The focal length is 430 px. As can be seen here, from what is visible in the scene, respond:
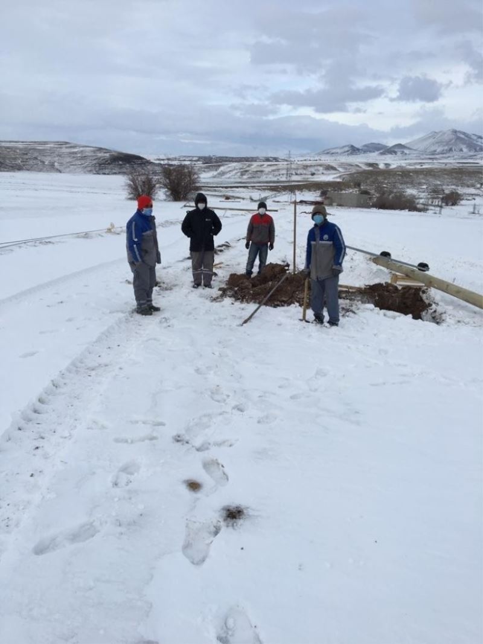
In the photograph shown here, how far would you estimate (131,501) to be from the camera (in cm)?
298

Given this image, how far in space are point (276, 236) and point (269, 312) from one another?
28.1ft

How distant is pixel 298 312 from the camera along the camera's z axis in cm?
721

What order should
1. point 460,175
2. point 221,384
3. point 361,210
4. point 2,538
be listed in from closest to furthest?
1. point 2,538
2. point 221,384
3. point 361,210
4. point 460,175

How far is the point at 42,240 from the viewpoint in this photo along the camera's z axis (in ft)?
41.5

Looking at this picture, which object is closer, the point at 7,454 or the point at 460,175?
the point at 7,454

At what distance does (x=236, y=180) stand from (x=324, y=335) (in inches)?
3046

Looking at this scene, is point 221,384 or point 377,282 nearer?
point 221,384

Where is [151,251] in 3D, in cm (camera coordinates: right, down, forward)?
(-136, -106, 657)

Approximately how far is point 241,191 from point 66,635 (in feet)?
158

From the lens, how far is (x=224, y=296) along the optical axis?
7.86 meters

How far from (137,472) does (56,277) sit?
21.0 ft

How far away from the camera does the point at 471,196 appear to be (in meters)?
47.6

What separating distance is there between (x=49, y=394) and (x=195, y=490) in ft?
6.37

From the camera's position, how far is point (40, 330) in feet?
19.1

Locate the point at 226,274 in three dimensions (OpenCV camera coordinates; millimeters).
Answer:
(-327, -1055, 9609)

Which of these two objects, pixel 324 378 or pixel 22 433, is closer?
pixel 22 433

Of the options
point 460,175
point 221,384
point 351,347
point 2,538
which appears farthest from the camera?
point 460,175

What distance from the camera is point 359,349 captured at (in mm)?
5809

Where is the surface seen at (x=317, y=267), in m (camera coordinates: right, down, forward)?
(1.11, -0.80, 6.38)

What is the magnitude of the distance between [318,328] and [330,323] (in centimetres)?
25

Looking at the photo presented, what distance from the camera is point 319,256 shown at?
6328 millimetres

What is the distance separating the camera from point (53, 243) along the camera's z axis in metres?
12.5
